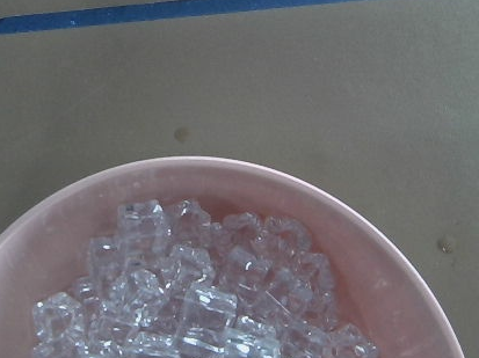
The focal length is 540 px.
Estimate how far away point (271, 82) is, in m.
0.302
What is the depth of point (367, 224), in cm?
19.3
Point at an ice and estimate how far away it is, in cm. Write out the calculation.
Position in the image: (57, 314)
Edge pixels: (32, 319), (83, 312)
Apparent size = sqrt((83 - 32)**2 + (319 - 312)**2) = 51 px
Actual size ~ 2.4 cm
Depth = focal length * actual size / apparent size = 540 * 2.4 / 51 = 25.4 cm
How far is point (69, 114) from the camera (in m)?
0.309
